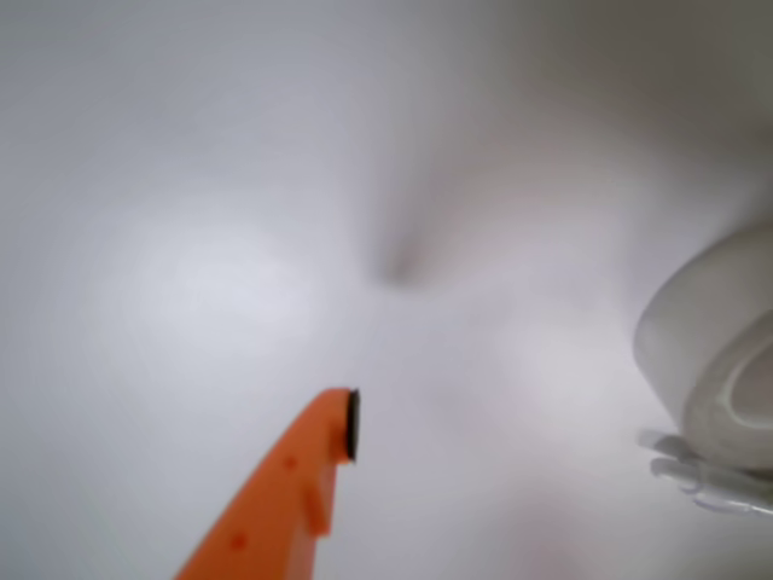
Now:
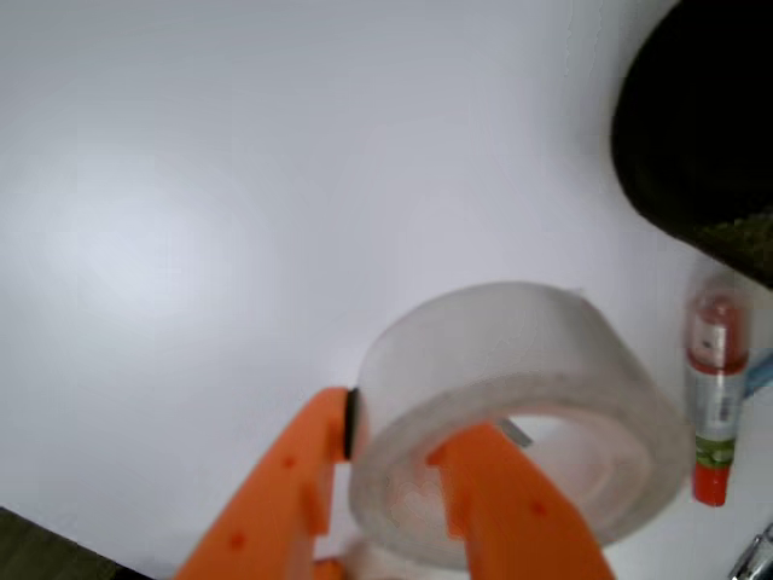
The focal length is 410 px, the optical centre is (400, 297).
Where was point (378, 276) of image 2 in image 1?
[505, 336]
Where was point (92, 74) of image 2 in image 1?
out of view
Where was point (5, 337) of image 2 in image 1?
[59, 542]
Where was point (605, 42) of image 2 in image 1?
out of view
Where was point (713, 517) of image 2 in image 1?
out of view
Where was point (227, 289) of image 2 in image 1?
[270, 428]
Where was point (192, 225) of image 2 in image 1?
[170, 365]
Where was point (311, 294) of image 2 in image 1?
[397, 397]
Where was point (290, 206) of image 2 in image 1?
[300, 281]
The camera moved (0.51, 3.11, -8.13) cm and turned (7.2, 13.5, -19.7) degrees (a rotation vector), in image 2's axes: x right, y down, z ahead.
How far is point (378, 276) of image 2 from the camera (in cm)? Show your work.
In image 1: (505, 336)
Lens distortion: small
With the camera's turn undone = (505, 336) rotated by (-7.2, -13.5, 19.7) degrees = (381, 403)
Disparity in y = 403 - 276 = 127 px
Pixels from centre = 403 - 297 = 106 px
Depth = (focal length * move down - pixels from centre * move ahead) / disparity = (410 * 3.11 - 106 * (-8.13)) / 127 = (1275.1 - (-861.78)) / 127 = 2136.88 / 127 = 16.8 cm
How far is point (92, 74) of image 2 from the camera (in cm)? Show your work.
In image 1: out of view, so can't triangulate
Estimated depth ≈ 13.0 cm
